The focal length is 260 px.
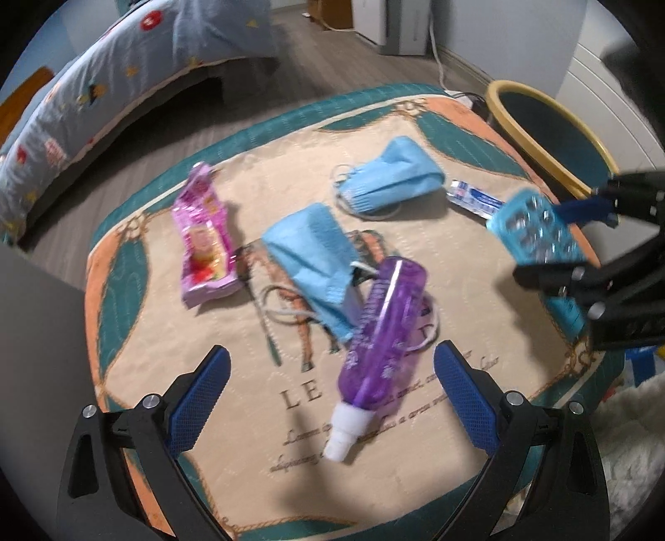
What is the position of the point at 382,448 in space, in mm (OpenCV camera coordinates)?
(31, 109, 133)

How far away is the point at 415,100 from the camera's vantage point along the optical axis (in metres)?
0.233

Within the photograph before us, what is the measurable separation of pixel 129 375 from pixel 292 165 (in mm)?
242

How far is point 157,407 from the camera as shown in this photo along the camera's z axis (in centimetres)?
6.1

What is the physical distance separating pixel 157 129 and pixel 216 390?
3.545 feet

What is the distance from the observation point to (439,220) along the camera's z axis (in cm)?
19.0

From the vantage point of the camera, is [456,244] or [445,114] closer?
[456,244]

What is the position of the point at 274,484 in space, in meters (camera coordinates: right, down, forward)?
(-0.039, 0.140, 0.126)

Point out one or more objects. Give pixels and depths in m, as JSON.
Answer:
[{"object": "small white-and-blue wrapper", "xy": [473, 198], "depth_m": 0.182}, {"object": "pink snack wrapper", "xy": [204, 233], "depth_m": 0.184}, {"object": "folded blue mask", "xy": [312, 258], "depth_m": 0.153}, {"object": "purple spray bottle", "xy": [382, 337], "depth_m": 0.133}]

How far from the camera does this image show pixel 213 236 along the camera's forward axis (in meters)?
0.187

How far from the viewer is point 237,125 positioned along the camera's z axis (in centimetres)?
63.4

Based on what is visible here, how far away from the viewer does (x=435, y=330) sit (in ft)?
0.525

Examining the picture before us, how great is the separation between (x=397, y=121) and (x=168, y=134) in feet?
2.843

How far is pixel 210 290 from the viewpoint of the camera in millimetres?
169

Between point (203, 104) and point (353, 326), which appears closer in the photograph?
point (353, 326)

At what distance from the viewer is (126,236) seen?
20.3 centimetres

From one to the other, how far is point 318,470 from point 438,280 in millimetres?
155

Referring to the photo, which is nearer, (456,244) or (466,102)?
(456,244)
